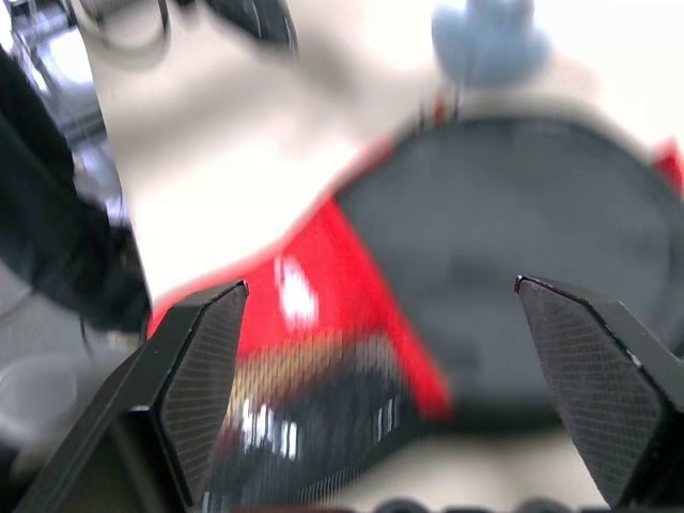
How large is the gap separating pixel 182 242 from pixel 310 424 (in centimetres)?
14.2

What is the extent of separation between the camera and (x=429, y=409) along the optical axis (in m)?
0.17

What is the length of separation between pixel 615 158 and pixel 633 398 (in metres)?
0.20

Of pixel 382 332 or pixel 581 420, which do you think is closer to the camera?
pixel 581 420

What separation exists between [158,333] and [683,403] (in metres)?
0.08

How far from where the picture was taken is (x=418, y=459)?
168mm

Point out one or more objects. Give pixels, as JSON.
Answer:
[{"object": "case", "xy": [502, 257]}]

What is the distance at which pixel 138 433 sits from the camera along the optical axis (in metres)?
0.06

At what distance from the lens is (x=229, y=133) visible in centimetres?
29.3

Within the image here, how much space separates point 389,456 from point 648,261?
0.476 feet

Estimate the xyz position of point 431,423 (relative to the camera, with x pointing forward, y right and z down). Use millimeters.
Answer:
(168, 38, 67)

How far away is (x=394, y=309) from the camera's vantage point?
0.635 feet

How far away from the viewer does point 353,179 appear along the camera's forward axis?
24.4 cm

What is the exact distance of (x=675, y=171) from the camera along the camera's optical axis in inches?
8.22

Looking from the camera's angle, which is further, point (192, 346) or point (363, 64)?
point (363, 64)

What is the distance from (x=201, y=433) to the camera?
2.87 inches

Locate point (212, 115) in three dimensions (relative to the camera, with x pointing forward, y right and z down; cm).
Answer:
(30.3, -9.0, -10.1)
